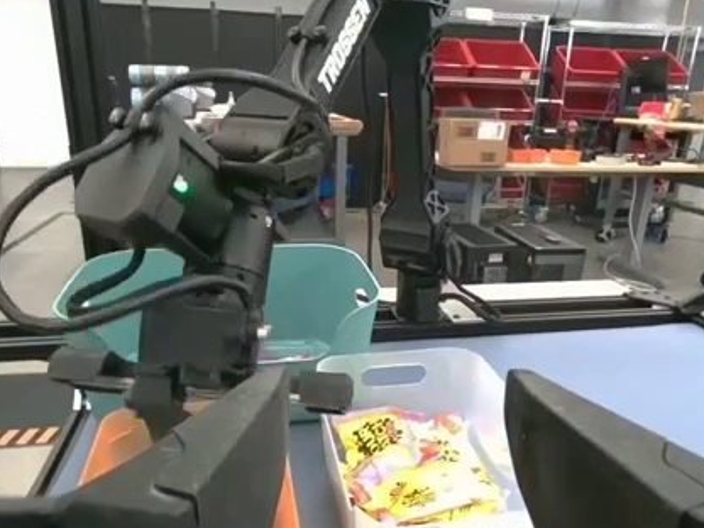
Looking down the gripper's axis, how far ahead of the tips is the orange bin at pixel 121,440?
approximately 9.0 in
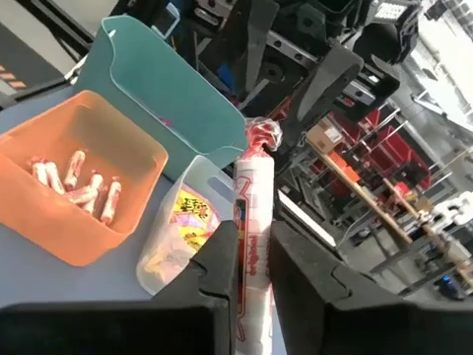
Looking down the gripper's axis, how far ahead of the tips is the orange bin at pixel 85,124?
approximately 11.6 in
